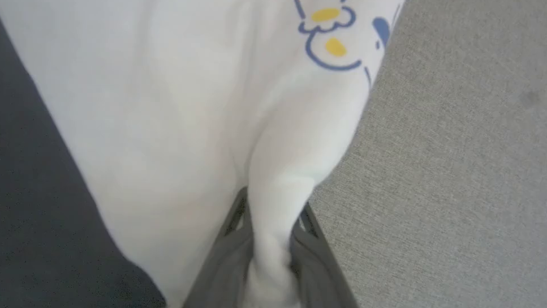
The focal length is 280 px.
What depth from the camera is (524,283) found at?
6.85 inches

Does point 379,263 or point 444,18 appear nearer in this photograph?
point 379,263

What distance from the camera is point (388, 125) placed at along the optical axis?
14.8 centimetres

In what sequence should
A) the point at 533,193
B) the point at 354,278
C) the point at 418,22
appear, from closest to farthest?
the point at 354,278 < the point at 418,22 < the point at 533,193

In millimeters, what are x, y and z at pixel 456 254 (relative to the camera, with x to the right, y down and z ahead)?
(105, 58, 159)

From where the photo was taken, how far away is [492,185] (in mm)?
172

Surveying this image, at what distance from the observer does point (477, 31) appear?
0.177 metres

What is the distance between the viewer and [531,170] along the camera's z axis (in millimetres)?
186

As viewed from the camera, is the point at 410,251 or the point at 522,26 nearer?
the point at 410,251

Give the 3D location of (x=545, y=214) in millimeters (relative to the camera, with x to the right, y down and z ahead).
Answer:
(182, 41, 186)

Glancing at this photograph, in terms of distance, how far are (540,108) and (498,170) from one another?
0.208ft

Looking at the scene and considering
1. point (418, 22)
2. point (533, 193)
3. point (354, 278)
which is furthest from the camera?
point (533, 193)

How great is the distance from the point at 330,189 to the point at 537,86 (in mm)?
177

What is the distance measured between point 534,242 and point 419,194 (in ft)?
0.330

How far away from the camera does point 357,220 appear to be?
140mm

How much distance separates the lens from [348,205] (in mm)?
139

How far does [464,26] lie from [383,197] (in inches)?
4.67

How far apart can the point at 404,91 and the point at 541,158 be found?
123 millimetres

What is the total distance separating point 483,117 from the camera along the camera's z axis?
6.84 inches

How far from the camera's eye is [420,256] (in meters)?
0.151

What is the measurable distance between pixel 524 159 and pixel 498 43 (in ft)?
0.253

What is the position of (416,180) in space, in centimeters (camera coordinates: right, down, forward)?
(7.7, 1.4, 15.3)
